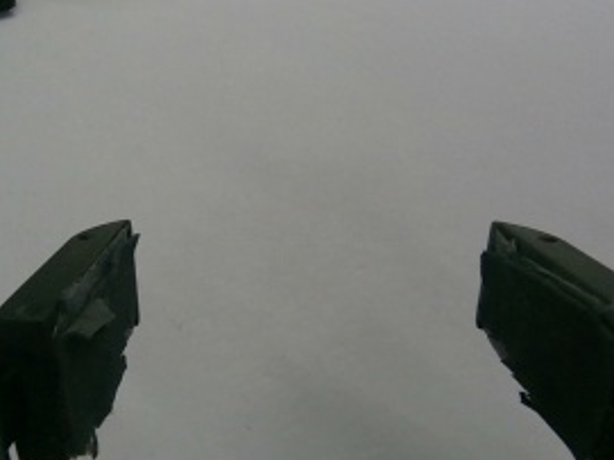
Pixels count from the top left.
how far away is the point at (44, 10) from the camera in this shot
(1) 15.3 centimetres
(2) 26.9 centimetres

(2) 26.9 centimetres

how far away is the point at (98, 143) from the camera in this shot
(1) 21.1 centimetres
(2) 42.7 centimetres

(1) 21.1 centimetres

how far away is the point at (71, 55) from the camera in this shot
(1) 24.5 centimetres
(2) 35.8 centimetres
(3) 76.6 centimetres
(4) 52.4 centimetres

(1) 24.5 centimetres

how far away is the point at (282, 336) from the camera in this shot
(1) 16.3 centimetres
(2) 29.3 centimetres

(1) 16.3 centimetres

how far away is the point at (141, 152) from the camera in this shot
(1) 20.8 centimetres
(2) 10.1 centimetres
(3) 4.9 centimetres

(1) 20.8 centimetres

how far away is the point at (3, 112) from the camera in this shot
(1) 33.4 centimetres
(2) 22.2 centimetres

(2) 22.2 centimetres

